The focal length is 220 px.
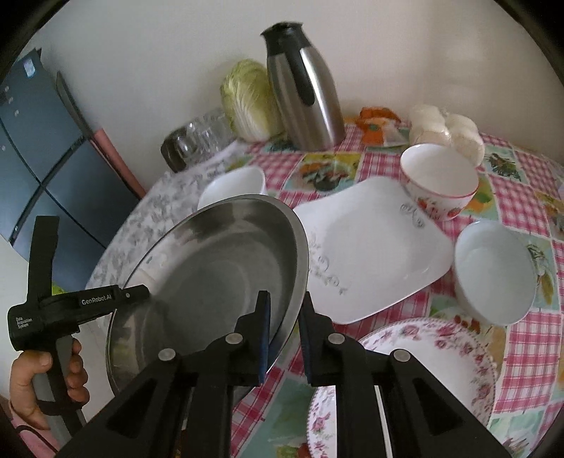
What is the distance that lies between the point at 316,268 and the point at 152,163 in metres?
1.232

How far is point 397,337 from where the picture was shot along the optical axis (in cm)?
16.1

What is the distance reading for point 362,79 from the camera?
0.388 m

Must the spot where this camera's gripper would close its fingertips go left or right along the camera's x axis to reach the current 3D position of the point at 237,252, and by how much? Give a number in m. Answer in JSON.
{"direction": "left", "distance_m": 0.041}

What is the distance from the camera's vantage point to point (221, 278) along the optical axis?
0.619 ft

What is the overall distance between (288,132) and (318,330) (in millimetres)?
422

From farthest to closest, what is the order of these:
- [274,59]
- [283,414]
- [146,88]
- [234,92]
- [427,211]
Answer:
[146,88] → [234,92] → [274,59] → [427,211] → [283,414]

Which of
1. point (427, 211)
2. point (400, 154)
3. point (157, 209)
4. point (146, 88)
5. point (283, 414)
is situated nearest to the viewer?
point (283, 414)

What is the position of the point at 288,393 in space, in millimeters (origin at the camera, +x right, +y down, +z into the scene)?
(8, 158, 185)

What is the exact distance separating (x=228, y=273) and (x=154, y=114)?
0.947 metres

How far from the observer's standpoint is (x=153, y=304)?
0.659ft

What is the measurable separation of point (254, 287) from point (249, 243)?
1.75 inches

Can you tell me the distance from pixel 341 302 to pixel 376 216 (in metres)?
0.124

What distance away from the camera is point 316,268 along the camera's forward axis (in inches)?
9.81

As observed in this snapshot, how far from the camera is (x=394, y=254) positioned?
232 mm

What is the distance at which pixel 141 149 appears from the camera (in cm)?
97.5

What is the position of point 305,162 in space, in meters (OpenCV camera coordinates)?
(0.048, -0.156, 0.404)

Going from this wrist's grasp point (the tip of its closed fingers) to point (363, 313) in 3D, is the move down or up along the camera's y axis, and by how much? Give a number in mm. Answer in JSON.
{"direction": "down", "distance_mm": 37}

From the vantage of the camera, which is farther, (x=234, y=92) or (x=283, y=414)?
(x=234, y=92)

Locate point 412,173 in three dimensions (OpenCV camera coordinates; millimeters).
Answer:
(190, -98, 259)

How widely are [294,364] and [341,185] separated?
269 millimetres

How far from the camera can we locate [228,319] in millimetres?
160

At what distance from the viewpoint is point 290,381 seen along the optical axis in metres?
0.192

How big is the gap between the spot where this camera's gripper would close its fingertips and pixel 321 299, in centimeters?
10.1

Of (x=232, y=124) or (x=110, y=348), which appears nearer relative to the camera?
(x=110, y=348)

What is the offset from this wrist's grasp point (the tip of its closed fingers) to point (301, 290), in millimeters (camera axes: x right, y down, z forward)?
(10, -11, -17)

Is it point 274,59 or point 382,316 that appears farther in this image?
point 274,59
